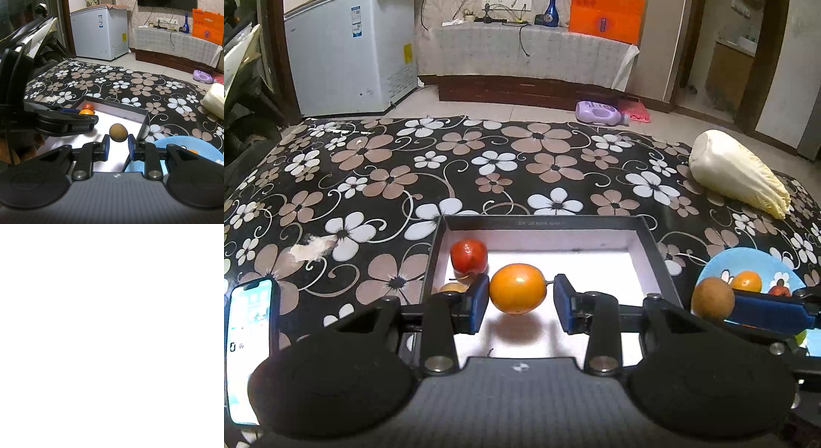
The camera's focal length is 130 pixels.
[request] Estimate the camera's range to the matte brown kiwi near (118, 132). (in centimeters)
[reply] 14.6 cm.
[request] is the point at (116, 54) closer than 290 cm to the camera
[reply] Yes.
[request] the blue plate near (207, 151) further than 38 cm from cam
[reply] No.
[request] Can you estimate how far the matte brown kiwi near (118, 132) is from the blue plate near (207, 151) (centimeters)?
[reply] 18.9 cm.
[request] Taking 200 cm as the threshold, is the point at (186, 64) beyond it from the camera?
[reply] No.
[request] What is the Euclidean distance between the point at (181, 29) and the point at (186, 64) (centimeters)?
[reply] 56.1 cm.
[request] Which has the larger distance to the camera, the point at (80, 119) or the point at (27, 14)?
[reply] The point at (27, 14).
